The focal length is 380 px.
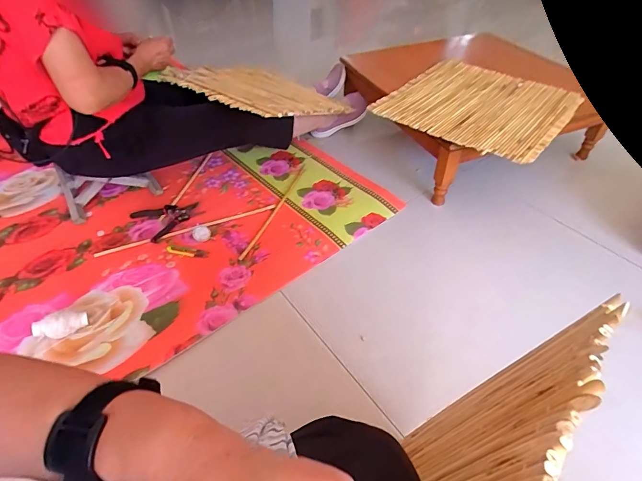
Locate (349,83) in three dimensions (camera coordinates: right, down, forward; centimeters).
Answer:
(12.1, -65.5, 157.0)

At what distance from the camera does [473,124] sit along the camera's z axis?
1039mm

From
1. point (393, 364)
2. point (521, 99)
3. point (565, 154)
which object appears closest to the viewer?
point (393, 364)

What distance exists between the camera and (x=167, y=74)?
1237mm

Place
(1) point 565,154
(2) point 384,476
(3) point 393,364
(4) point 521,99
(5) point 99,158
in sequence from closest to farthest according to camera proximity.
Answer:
(2) point 384,476
(3) point 393,364
(5) point 99,158
(4) point 521,99
(1) point 565,154

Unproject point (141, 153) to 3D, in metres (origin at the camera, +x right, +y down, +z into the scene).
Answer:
(-0.485, -0.235, 1.020)

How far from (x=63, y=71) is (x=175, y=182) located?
0.535 meters

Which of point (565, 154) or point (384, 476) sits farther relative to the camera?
point (565, 154)

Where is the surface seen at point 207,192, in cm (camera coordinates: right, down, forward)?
(-38.9, -16.4, 128.9)

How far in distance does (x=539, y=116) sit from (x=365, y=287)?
69.3 cm

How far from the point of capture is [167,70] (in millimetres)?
1210

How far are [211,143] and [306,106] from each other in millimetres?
312

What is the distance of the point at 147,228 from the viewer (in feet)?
3.702

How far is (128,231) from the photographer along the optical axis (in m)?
1.132

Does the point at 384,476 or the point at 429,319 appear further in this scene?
the point at 429,319

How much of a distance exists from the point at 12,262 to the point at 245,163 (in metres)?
0.745

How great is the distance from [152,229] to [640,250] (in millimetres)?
1354

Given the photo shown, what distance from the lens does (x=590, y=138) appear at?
1.292m

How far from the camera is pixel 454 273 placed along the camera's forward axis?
1033 millimetres

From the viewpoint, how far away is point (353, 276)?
3.191 feet

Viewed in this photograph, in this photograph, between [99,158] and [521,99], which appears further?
[521,99]

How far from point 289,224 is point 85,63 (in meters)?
0.616

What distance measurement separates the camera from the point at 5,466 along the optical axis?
0.260 m
